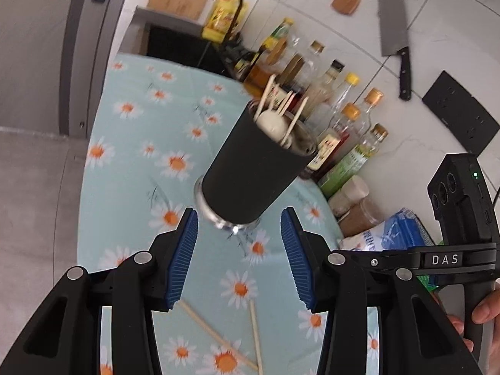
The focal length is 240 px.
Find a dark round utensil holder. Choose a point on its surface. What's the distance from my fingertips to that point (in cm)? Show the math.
Where the fingertips would meet: pixel (240, 216), depth: about 13.1 cm
Dark round utensil holder: pixel (250, 171), depth: about 27.3 cm
Ahead = object depth - fingertip depth = 27.3 - 13.1 = 14.2 cm
Right of the fingertips: about 1.2 cm
Down from the fingertips: about -1.7 cm
Total distance = sqrt(ahead^2 + right^2 + down^2) = sqrt(14.2^2 + 1.2^2 + (-1.7)^2) = 14.4 cm
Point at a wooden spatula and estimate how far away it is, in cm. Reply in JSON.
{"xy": [346, 2], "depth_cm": 53.2}
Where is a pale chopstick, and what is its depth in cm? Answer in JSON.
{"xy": [187, 309], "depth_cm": 22.3}
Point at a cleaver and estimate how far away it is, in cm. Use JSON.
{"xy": [392, 12], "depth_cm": 40.7}
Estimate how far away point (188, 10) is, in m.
0.912
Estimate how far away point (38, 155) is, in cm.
104.0
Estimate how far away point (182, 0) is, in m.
0.866
